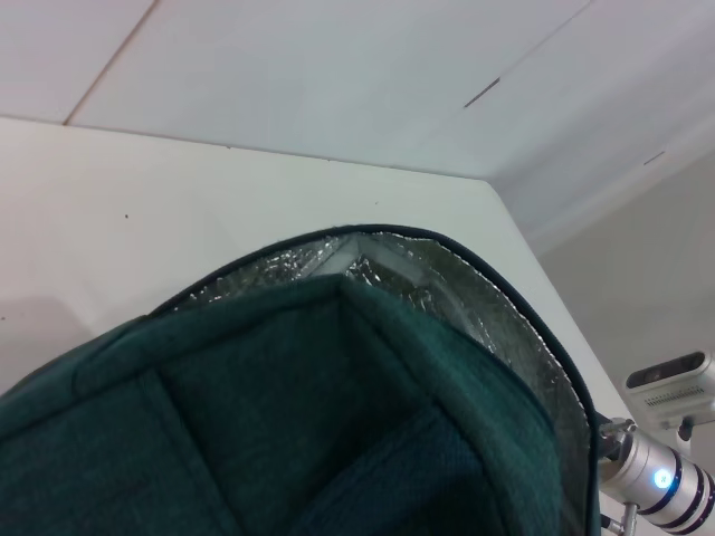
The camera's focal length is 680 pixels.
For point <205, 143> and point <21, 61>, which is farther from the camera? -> Point <205, 143>
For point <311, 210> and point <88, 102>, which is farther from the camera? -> Point <311, 210>
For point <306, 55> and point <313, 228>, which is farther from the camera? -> Point <313, 228>
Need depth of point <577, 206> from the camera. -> 1235 millimetres
